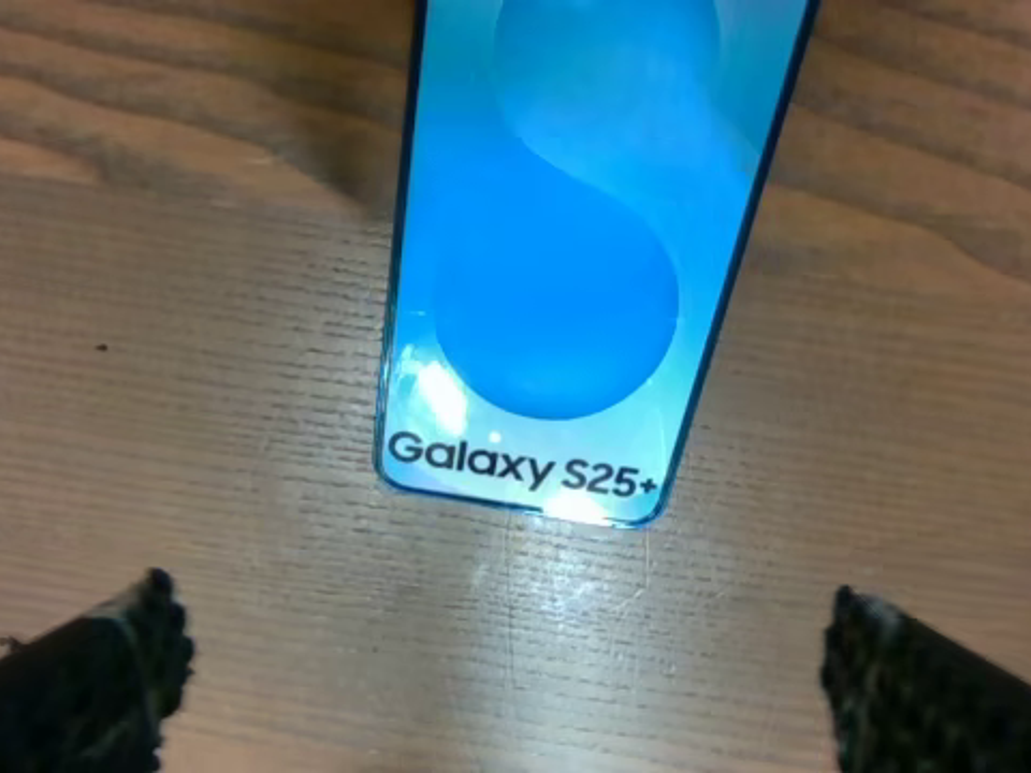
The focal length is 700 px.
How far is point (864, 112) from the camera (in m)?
0.147
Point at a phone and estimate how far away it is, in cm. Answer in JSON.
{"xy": [598, 106], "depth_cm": 13.8}
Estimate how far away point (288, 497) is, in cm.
19.0
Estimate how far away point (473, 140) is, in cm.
14.2
